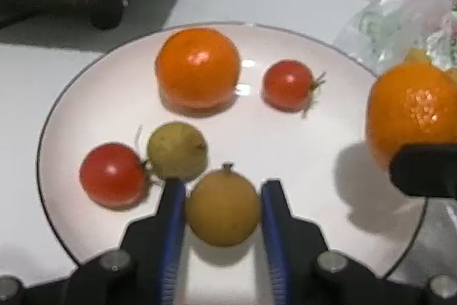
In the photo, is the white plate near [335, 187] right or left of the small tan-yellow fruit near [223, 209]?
right

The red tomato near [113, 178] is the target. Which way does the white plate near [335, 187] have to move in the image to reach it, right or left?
left

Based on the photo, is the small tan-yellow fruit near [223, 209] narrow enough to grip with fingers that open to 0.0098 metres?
no

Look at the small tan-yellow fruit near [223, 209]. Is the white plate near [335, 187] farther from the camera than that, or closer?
farther

